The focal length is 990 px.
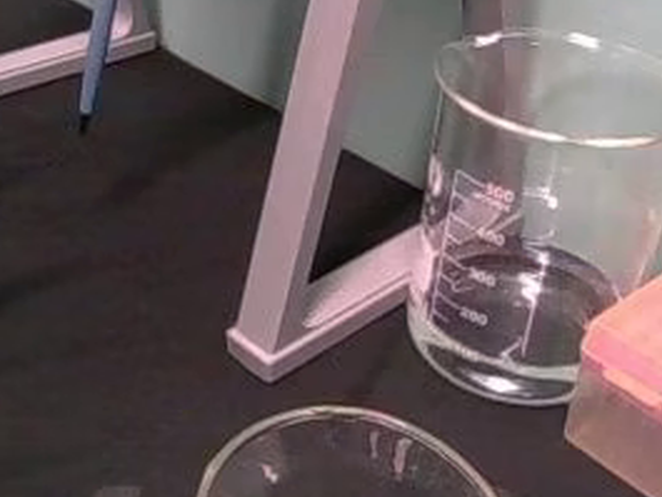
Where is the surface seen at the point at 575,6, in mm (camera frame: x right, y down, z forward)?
(100, -100, 410)

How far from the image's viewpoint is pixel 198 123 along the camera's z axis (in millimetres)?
553

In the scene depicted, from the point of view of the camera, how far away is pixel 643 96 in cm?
36.6

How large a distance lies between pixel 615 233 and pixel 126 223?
0.744ft

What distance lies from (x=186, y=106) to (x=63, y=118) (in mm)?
72

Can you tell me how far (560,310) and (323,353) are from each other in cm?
9.5

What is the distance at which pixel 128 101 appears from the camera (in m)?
0.57

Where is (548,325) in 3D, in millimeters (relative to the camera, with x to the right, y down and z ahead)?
(77, 28, 361)

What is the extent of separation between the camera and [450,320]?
373mm

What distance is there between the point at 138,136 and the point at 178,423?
0.22 m

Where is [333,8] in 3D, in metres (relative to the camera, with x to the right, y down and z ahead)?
(0.001, -0.080, 0.326)

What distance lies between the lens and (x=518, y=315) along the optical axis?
14.18 inches

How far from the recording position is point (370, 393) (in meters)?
0.38

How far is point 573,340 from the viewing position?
0.36 metres

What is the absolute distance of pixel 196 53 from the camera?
2.006 feet

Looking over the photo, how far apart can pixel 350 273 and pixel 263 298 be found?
2.30 inches

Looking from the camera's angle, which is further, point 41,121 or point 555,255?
point 41,121

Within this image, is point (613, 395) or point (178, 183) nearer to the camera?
point (613, 395)

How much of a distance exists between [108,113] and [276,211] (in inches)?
8.96

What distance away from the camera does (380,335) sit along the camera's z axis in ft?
1.34
